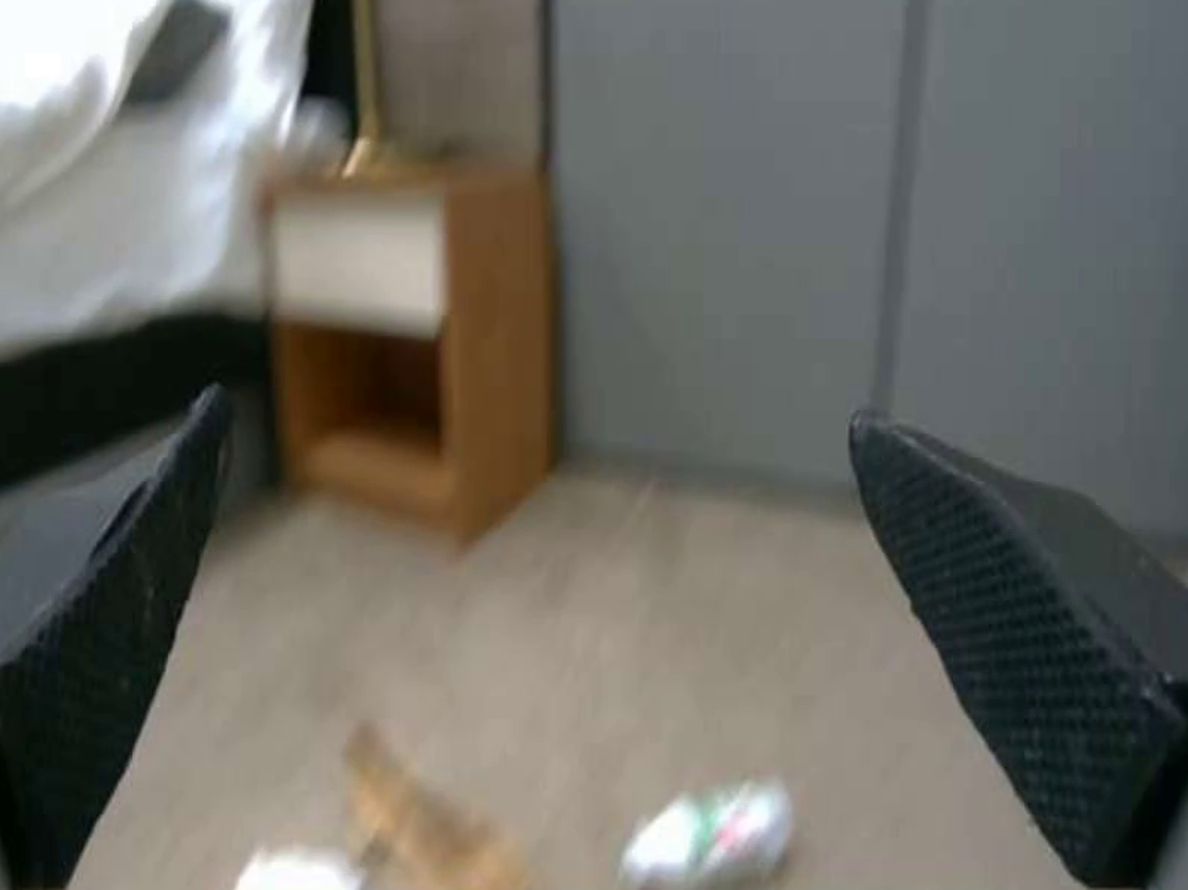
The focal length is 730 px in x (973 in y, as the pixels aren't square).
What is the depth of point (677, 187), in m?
1.116
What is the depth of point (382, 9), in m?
1.247
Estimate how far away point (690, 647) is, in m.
0.831
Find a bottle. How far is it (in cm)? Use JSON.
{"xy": [709, 835], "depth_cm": 55.6}
